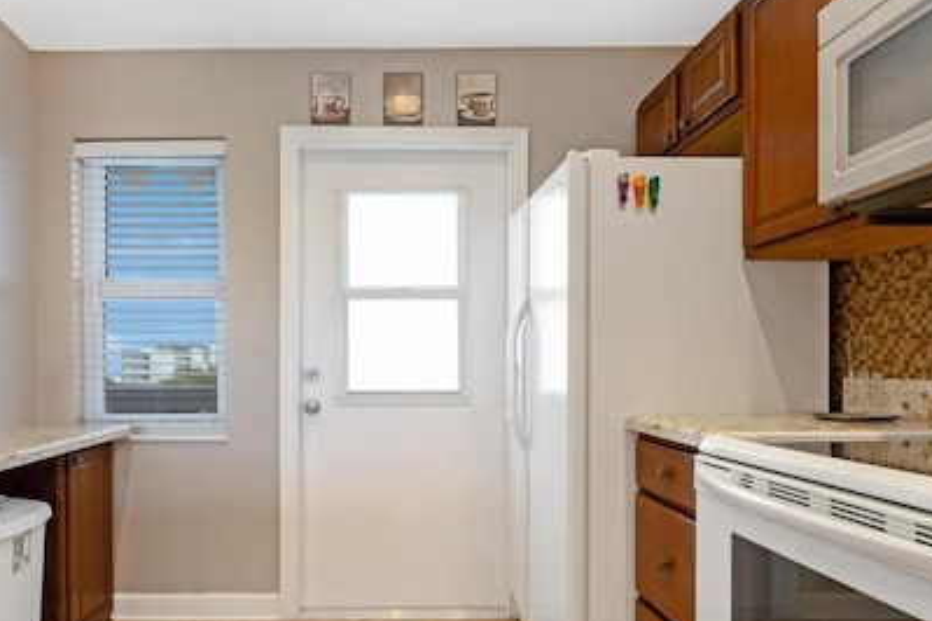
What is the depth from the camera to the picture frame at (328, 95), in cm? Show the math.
Edges: (330, 70), (330, 125)
Physical span across the view ≈ 22.4 cm
Span in pixels = 125 − 70 = 55 px
Focal length ≈ 620 px
Distance from the camera = focal length × physical span ÷ span in pixels = 620 × 22.4 ÷ 55 = 252.5 cm
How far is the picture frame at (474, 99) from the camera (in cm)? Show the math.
Edges: (476, 73), (476, 126)
Physical span across the view ≈ 21.9 cm
Span in pixels = 126 − 73 = 53 px
Distance from the camera = focal length × physical span ÷ span in pixels = 620 × 21.9 ÷ 53 = 256.2 cm
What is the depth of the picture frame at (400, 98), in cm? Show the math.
Edges: (402, 72), (402, 126)
Physical span across the view ≈ 22.0 cm
Span in pixels = 126 − 72 = 54 px
Distance from the camera = focal length × physical span ÷ span in pixels = 620 × 22.0 ÷ 54 = 252.6 cm
